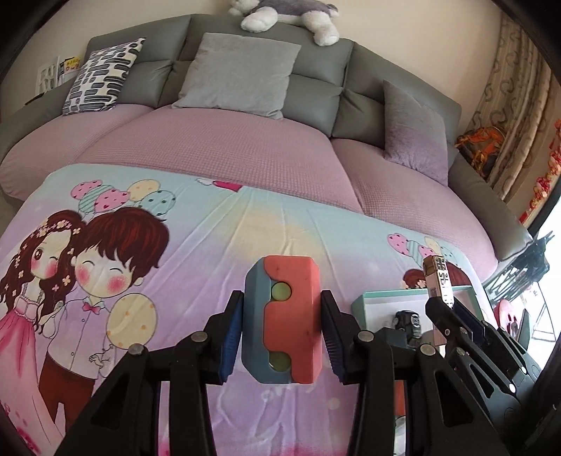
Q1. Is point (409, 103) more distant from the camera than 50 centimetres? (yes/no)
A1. yes

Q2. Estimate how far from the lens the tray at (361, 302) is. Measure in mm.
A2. 231 millimetres

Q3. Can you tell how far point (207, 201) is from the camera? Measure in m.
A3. 0.314 metres

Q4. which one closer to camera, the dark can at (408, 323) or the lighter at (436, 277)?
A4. the lighter

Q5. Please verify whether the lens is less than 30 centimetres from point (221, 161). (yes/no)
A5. no

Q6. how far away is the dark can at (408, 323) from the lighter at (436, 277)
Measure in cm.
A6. 10.4 centimetres

